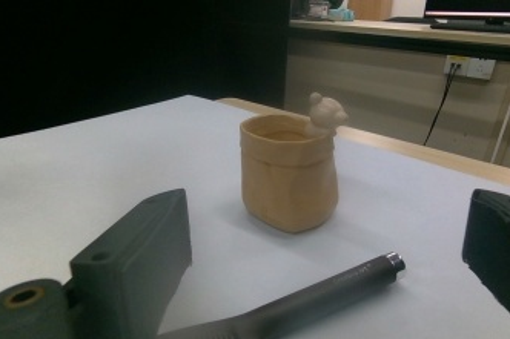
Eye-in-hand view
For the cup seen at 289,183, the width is 73mm.
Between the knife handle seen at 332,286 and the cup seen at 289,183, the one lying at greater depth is the cup.
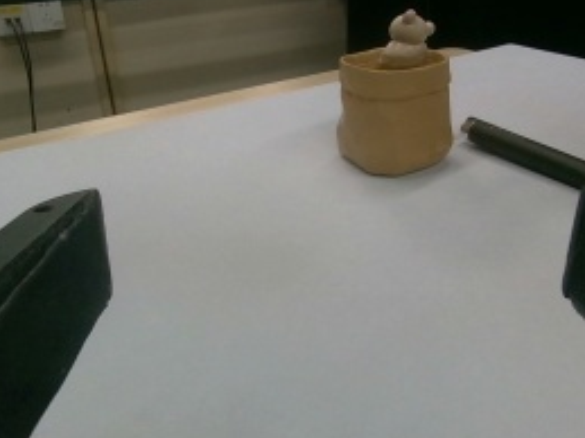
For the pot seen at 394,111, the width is 75mm.
